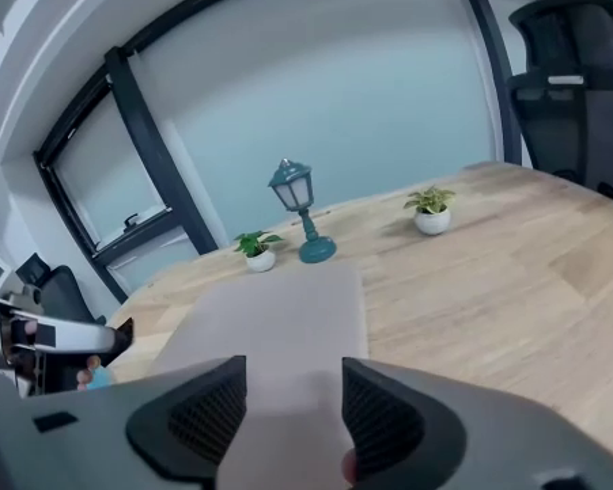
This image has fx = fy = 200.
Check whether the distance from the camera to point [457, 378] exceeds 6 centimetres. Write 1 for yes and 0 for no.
1
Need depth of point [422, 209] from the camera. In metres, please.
0.325
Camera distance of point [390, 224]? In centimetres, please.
41.5
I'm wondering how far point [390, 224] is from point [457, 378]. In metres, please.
0.319
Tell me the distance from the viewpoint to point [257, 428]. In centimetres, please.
11.2
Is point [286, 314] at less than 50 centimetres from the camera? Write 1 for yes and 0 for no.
1
